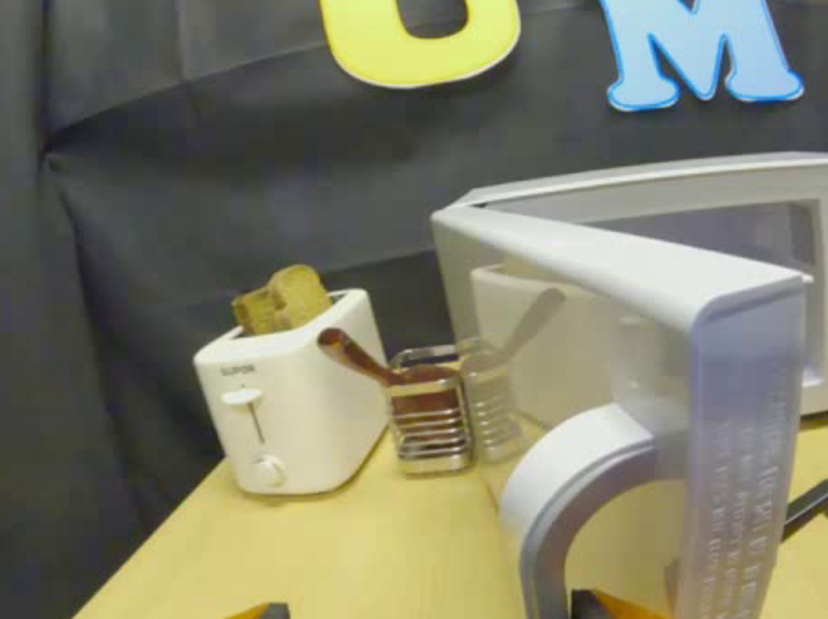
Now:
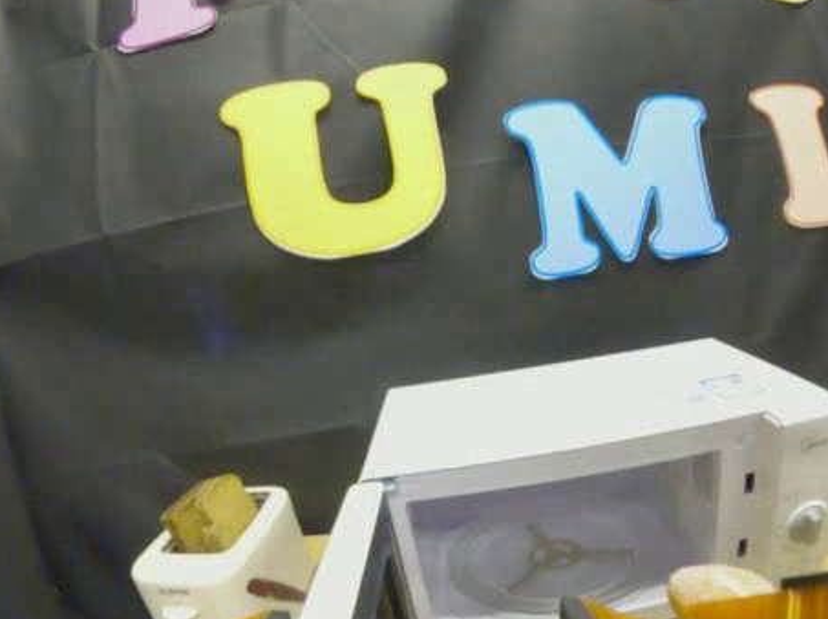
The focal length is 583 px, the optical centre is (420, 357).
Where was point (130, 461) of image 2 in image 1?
[208, 299]
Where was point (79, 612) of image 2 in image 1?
[140, 470]
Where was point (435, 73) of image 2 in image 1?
out of view
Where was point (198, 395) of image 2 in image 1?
[278, 226]
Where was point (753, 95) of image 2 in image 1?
out of view
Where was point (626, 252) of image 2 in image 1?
[703, 91]
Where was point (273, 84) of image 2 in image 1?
out of view
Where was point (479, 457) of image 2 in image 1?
[566, 187]
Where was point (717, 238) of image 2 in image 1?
[792, 86]
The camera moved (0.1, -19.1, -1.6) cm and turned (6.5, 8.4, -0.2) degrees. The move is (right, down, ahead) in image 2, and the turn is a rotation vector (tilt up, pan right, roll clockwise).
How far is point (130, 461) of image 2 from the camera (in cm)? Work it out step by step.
In image 1: (208, 299)
Lens distortion: too large to triangulate
Estimated depth ≈ 81.0 cm
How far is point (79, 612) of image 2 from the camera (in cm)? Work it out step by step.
In image 1: (140, 470)
Lens distortion: too large to triangulate
Estimated depth ≈ 84.1 cm
